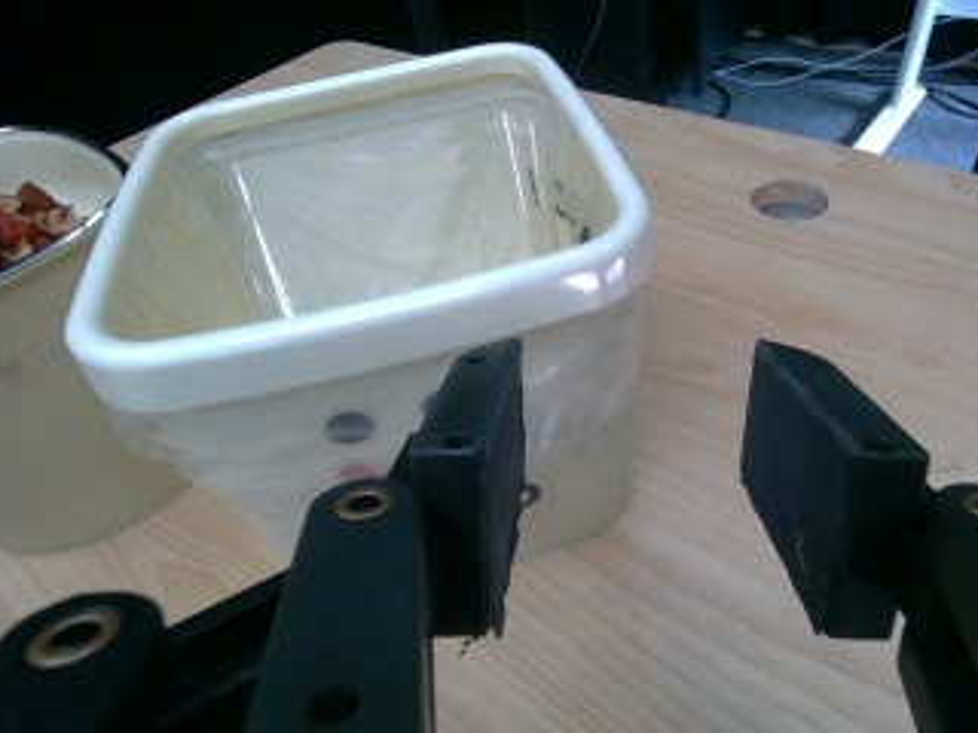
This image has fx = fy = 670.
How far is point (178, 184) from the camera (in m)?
0.251
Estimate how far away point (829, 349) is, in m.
0.341
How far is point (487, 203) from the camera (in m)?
0.314
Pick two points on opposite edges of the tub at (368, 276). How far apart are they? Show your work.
True size ~ 15.5 cm
Edge pixels: (82, 284), (641, 305)
Apparent size = sqrt((641 - 82)**2 + (305 - 284)**2) = 559 px
